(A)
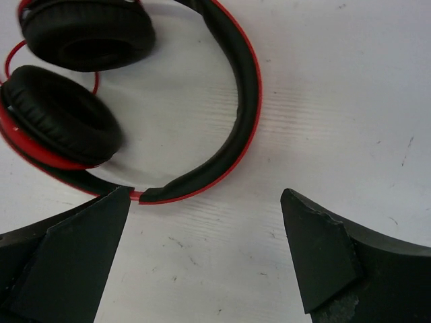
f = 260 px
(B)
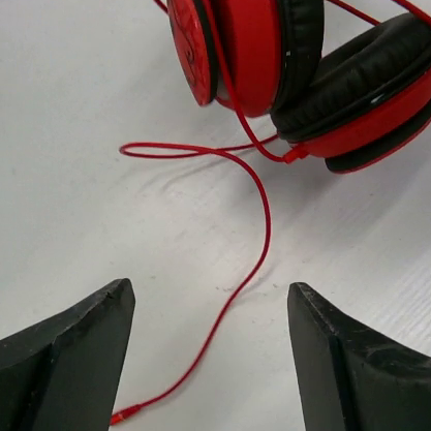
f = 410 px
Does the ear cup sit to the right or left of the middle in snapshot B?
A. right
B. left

A

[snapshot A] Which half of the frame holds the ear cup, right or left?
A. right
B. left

B

